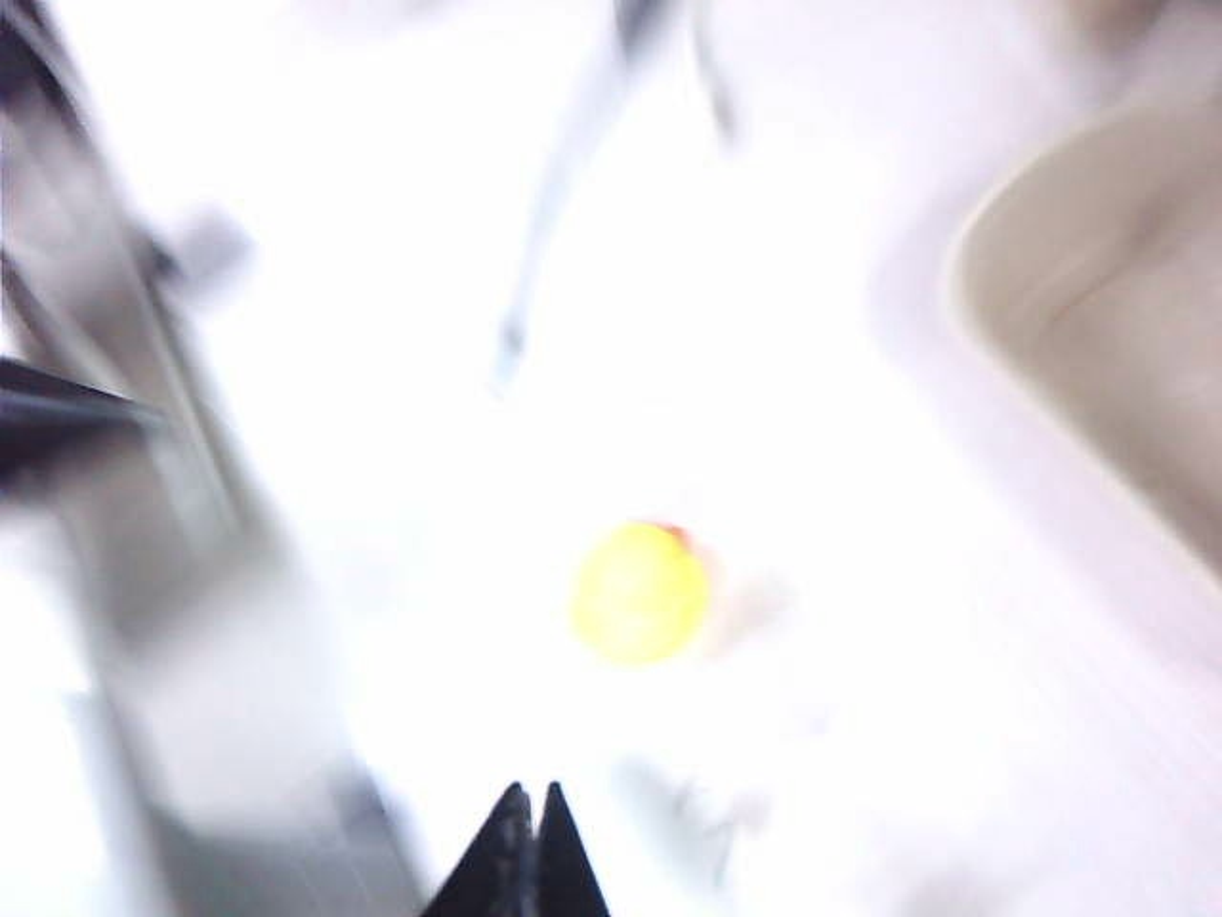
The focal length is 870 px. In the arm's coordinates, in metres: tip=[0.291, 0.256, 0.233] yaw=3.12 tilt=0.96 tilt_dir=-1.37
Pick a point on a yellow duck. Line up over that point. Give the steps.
Yellow duck: at (642, 595)
Going straight down, the gripper lands at: (787, 800)
Gap right in the image ≈ -0.044 m
Gap up in the image ≈ 0.063 m
Image right, in the arm's axes = (cos(yaw), sin(yaw)) = (cos(3.12), sin(3.12)) = (-1.000, 0.022)
Image up, in the arm's axes = (-sin(yaw), cos(yaw)) = (-0.022, -1.000)
Move = gap right × image right + gap up × image up = -0.044 × (-1.000, 0.022) + 0.063 × (-0.022, -1.000) = (0.043, -0.064) m
Goal = tip + move = (0.291, 0.256) + (0.043, -0.064) = (0.334, 0.192) m
Length of the move = √(0.043² + (-0.064)²) = 0.077 m
Lined up before the move (within 0.02 m)? 0.077 ≥ 0.02, so no
